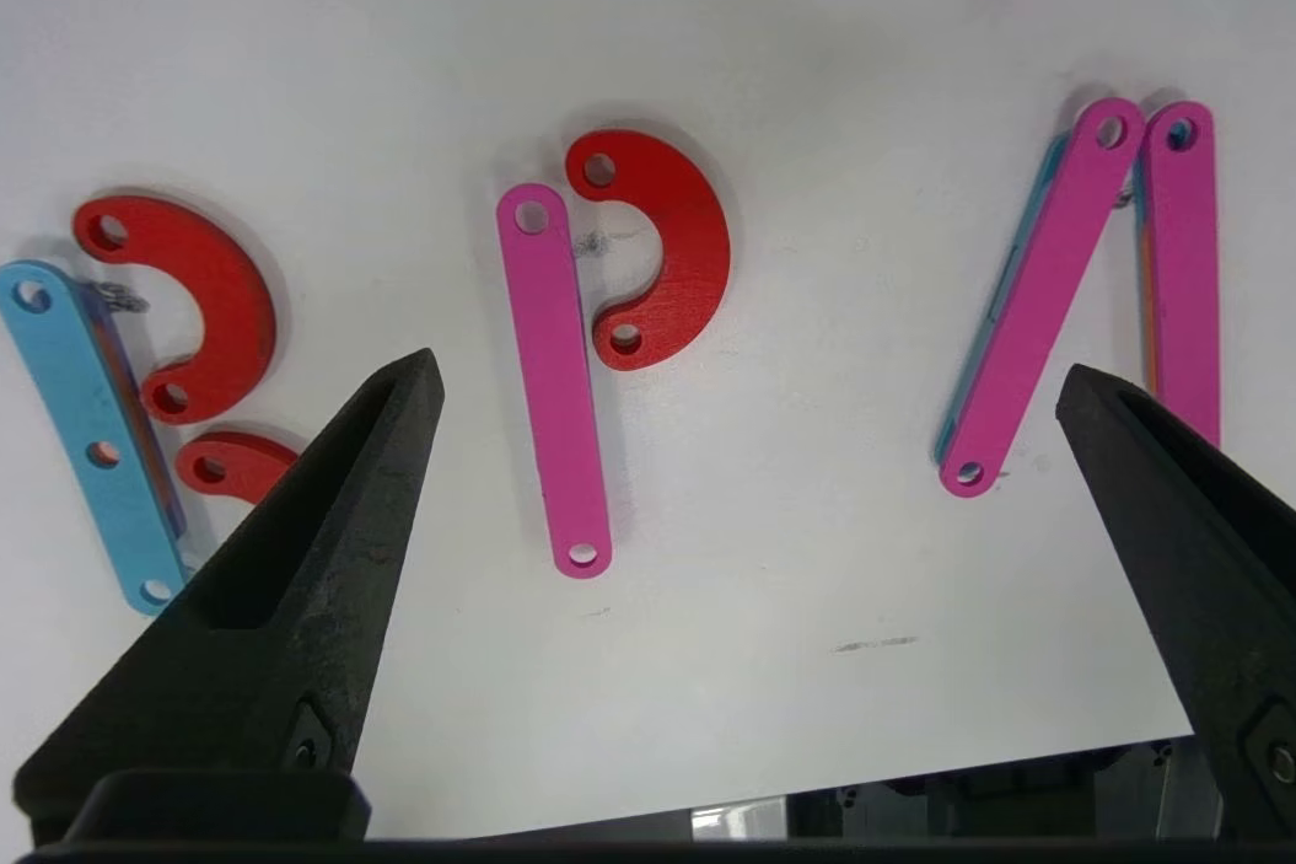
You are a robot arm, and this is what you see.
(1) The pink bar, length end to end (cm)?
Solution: 12.9 centimeters
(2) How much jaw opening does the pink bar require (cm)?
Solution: 2.0 centimeters
